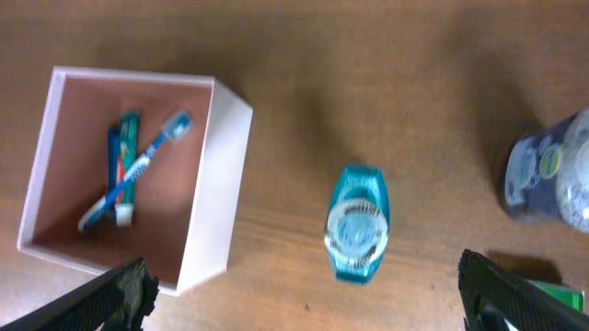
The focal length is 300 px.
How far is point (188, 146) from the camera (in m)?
0.367
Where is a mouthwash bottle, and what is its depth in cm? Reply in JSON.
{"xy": [547, 168], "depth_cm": 20.6}
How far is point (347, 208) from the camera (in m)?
0.144
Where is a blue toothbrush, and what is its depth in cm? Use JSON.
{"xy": [177, 125], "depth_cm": 35.9}
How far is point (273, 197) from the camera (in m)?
0.336
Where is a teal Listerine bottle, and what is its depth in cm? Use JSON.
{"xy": [359, 214], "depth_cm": 14.2}
